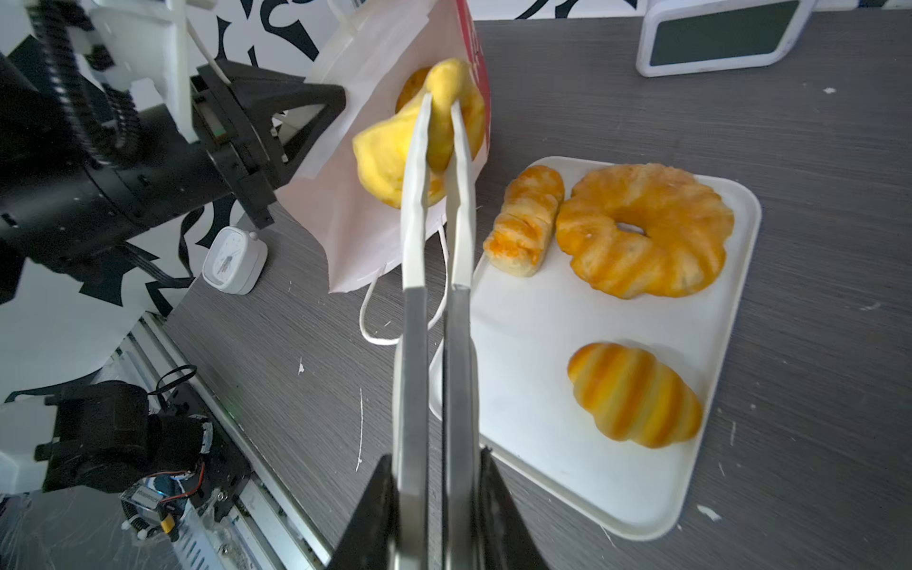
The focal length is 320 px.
Operator: Which way along the image's horizontal axis does the yellow croissant at (390,153) need to go to meet the tray at (543,321)? Reply with left or right.
Robot: right
Operator: So to get the yellow croissant at (390,153) to the ridged roll, are we moving it closer to the camera or farther from the camera?
Robot: farther
Operator: depth relative to the camera, the yellow croissant at (390,153) vs the tray at (543,321): farther or closer?
Robot: closer
Operator: Tell me the move, in the camera's own directions (left/right, up/down, forward/back), that brings the striped croissant at (634,394) to where the ridged roll at (525,220) is. Use inches.
Robot: 2.0 left, 5.3 up and 3.7 forward
Operator: Robot gripper fingers open to 1.2 inches: is the ridged roll narrow enough to fit between them? Reply YES or NO.
Robot: NO
